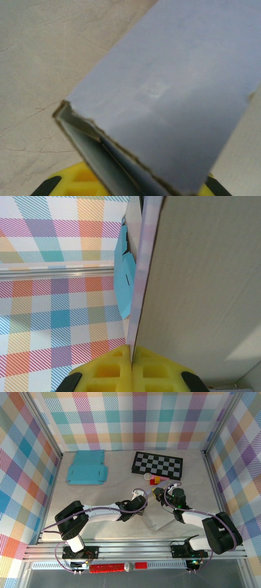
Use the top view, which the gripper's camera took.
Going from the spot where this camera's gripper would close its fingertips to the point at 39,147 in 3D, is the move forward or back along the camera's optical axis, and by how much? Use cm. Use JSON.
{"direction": "forward", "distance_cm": 5.2}

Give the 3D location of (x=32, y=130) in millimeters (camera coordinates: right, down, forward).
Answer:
(-89, 30, 149)

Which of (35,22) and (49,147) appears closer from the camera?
(49,147)

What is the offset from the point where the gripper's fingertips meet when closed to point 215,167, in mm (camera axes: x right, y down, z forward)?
(85, 31, 62)

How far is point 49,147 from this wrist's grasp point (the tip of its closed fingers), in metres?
0.091

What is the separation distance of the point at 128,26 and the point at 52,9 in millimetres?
93

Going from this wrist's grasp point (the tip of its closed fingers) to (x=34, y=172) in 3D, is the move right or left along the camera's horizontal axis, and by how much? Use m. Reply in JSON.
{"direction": "left", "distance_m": 0.083}

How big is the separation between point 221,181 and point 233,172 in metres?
0.015

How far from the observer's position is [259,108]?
6.96 inches

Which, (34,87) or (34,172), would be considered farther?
(34,87)

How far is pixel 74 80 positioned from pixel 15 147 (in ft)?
0.268

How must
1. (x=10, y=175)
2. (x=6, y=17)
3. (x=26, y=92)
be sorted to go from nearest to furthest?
(x=10, y=175) → (x=26, y=92) → (x=6, y=17)

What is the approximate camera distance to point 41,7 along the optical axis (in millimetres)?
188

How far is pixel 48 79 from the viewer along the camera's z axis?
0.164 meters

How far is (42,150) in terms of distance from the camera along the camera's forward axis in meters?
0.145

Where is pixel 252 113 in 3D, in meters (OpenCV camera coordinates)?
(0.137, 0.016, 0.174)

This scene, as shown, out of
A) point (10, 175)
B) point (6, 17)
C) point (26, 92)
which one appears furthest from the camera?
point (6, 17)

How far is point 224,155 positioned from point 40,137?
179 millimetres

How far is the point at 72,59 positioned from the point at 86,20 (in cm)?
5.3

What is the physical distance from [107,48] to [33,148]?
125 millimetres

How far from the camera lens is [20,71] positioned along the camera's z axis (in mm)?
164

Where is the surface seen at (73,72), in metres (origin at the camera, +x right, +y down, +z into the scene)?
(-0.057, -0.027, 0.169)

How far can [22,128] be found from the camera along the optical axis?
14.9 cm

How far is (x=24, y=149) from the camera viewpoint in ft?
0.471

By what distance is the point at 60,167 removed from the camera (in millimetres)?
142

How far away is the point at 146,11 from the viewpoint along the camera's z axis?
201 mm
